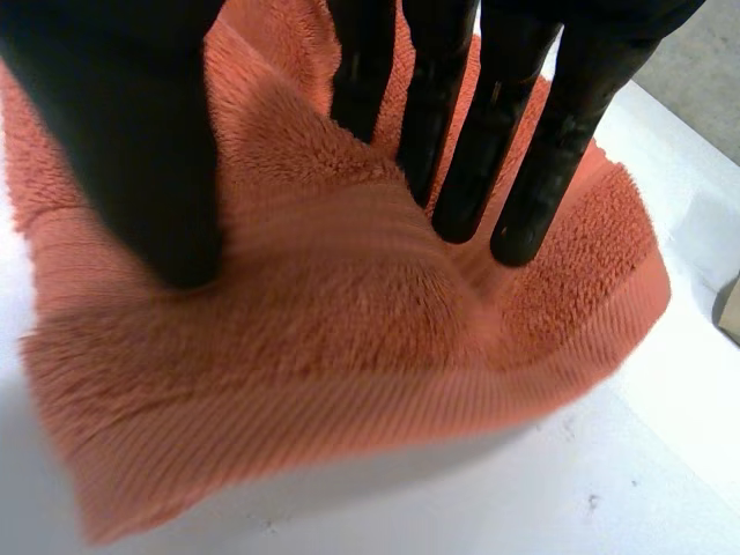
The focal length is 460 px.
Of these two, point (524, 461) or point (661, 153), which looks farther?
point (661, 153)

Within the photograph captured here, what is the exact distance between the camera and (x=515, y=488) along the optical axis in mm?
135

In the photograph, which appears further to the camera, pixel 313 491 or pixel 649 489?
pixel 649 489

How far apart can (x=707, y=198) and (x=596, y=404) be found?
0.331 meters

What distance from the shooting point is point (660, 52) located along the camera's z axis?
1.834ft

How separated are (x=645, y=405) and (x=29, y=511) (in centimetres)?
20.4

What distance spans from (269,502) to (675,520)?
0.141m

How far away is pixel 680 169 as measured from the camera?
418mm

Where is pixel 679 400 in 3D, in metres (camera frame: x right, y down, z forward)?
(0.136, 0.055, 0.196)

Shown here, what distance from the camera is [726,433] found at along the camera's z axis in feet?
0.647

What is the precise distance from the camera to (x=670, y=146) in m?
0.454

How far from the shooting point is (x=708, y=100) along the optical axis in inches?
21.65

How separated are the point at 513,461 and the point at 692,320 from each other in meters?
0.171

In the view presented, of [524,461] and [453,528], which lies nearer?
[453,528]

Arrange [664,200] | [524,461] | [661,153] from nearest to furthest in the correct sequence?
[524,461]
[664,200]
[661,153]

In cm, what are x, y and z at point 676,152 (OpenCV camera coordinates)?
(31.4, -12.3, 45.5)

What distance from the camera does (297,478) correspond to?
11.1 centimetres

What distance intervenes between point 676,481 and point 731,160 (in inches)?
22.09

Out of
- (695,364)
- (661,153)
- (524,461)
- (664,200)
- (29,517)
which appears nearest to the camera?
(29,517)

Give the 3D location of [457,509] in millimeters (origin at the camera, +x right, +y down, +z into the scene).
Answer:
(25, 64, 124)

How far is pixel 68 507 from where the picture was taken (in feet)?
0.304

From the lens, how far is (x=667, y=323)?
233 millimetres
